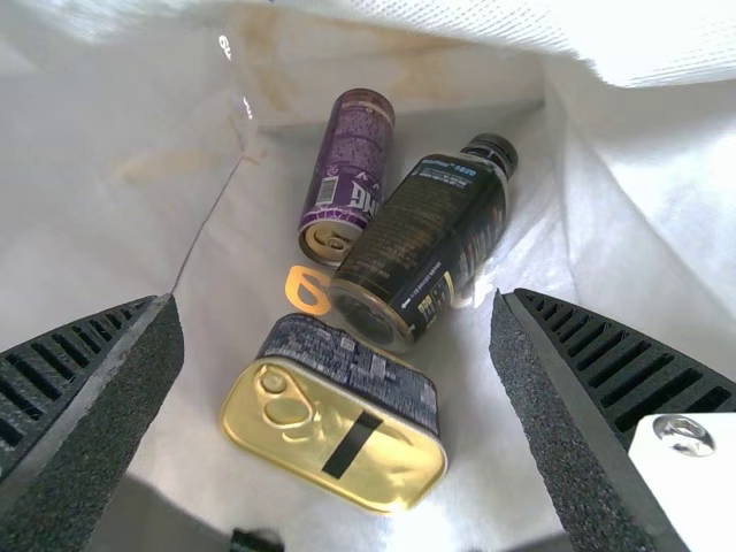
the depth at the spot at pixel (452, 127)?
0.409 meters
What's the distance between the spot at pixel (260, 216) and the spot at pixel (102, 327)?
0.255 meters
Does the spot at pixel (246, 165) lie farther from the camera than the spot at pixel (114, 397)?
yes
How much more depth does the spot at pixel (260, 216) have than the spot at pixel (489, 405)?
0.094 meters
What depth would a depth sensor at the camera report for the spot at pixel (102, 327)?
0.094 meters
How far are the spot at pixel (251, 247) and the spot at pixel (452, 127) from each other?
0.218 meters
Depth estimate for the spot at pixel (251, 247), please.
0.312 meters
